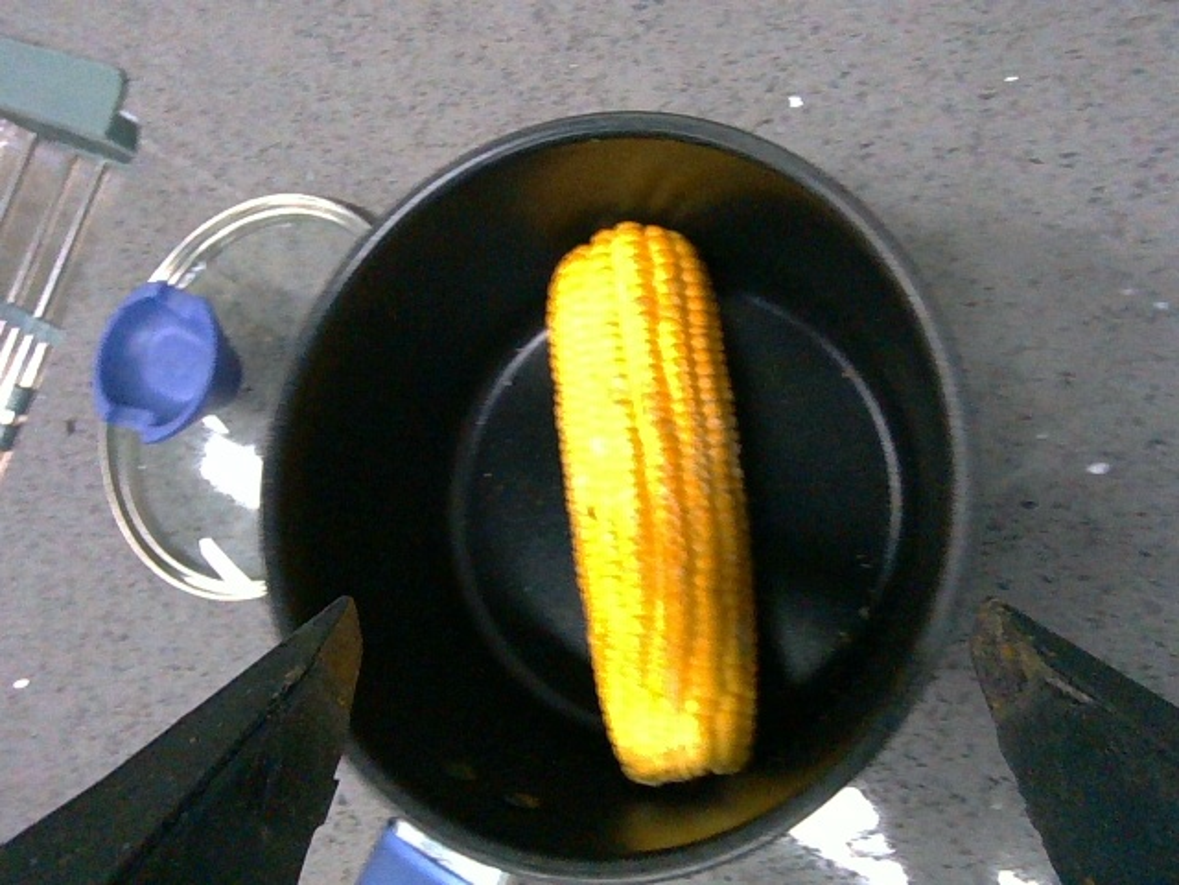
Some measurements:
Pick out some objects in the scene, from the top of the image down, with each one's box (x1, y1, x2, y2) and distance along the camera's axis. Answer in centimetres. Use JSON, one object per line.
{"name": "black pot", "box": [263, 112, 969, 881], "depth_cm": 25.2}
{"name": "yellow corn cob", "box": [547, 223, 755, 784], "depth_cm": 19.4}
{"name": "blue plastic object", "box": [94, 282, 241, 444], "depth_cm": 27.3}

